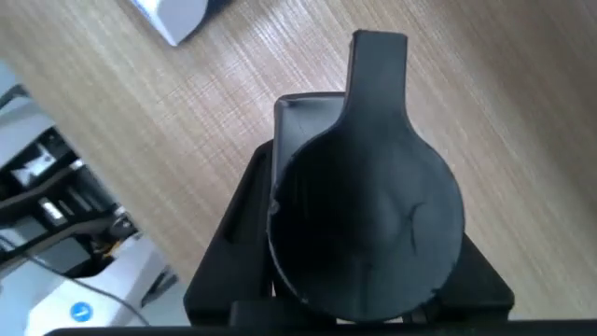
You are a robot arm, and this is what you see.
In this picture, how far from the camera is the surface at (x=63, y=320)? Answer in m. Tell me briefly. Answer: 0.733m, roughly.
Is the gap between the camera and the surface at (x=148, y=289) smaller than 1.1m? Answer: Yes.
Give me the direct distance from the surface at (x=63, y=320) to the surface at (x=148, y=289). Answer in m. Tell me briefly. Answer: Approximately 0.193m.
